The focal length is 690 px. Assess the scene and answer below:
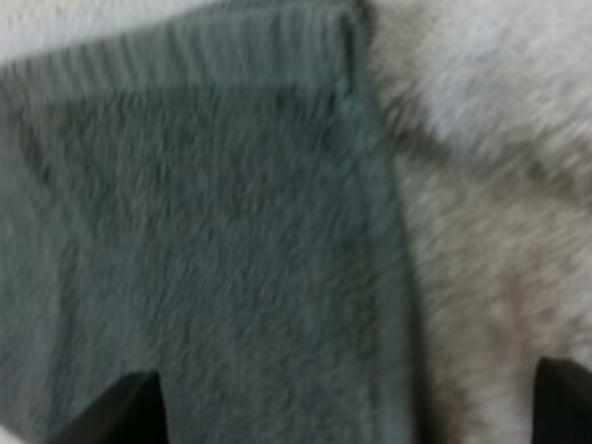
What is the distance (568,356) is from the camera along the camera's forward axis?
125 millimetres

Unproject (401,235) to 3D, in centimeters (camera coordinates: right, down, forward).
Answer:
(2.2, 0.3, 14.5)

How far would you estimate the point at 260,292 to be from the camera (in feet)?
0.600

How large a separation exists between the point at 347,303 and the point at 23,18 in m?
0.170

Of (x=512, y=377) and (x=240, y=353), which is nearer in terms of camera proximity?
(x=512, y=377)

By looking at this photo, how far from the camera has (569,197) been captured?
0.119m

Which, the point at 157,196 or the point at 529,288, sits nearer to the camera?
the point at 529,288

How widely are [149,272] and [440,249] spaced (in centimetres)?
11.3

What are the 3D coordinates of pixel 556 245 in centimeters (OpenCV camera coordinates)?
(4.6, 0.4, 12.3)

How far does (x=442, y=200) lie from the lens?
5.40 inches

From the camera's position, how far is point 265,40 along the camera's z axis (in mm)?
165

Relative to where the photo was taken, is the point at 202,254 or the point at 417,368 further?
the point at 202,254

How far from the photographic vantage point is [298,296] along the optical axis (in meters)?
0.172

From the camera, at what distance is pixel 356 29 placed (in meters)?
0.142

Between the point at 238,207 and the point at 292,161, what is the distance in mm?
26

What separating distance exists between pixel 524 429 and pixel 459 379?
0.051 ft

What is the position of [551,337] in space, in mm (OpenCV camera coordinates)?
(47, 21, 126)

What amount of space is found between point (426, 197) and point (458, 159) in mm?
11

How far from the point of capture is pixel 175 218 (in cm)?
20.6

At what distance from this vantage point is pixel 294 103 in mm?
163

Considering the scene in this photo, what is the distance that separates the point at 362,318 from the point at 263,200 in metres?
0.042
